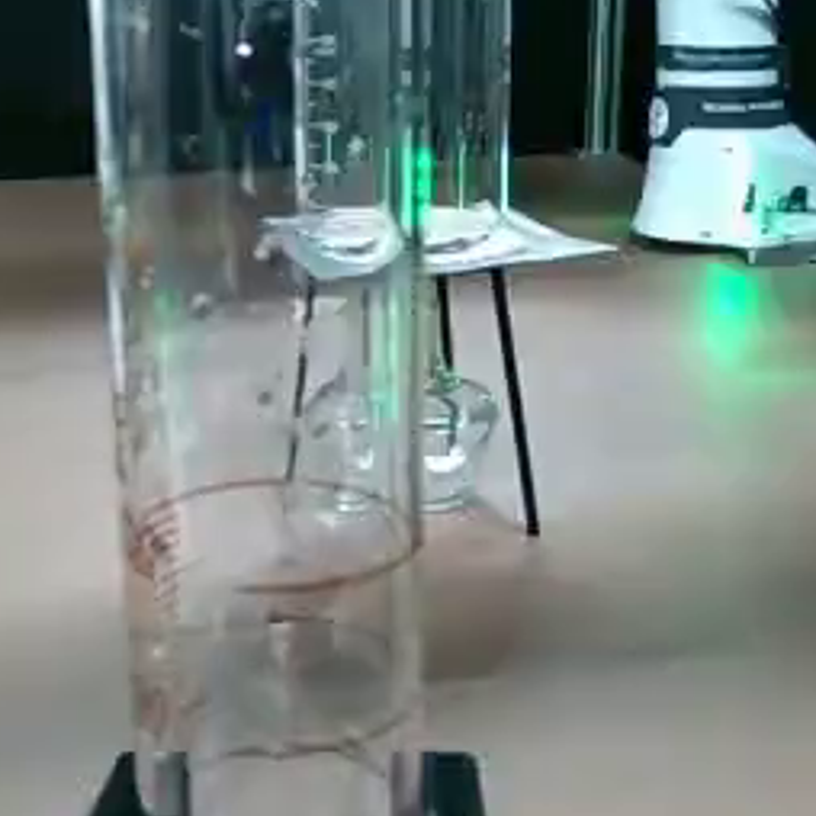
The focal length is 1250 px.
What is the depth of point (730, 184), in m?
1.126
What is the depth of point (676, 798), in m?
0.388
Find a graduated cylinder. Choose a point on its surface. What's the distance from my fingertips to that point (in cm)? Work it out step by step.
Where the fingertips would meet: at (299, 814), depth ≈ 15.6 cm
Graduated cylinder: at (271, 425), depth ≈ 11.0 cm
Ahead = object depth - fingertip depth = 11.0 - 15.6 = -4.6 cm
Right of the fingertips ≈ 0.0 cm
Down from the fingertips ≈ -4.9 cm
Distance = √(ahead² + right² + down²) = √((-4.6)² + 0.0² + (-4.9)²) = 6.7 cm
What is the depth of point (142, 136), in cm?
10.3
